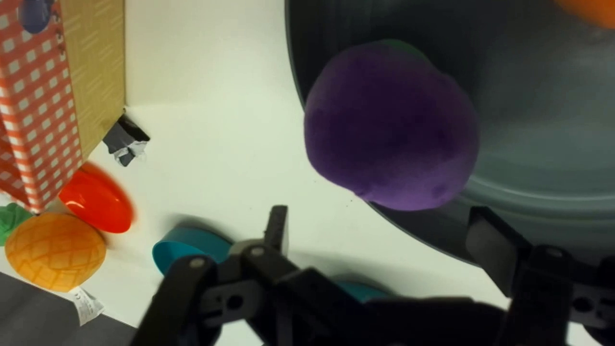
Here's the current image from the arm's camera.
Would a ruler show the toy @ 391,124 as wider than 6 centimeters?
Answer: yep
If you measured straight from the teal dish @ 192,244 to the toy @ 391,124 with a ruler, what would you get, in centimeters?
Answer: Roughly 25.7 centimeters.
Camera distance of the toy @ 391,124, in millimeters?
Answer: Roughly 135 millimeters.
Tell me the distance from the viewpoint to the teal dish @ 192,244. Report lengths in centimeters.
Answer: The depth is 33.2 centimeters.
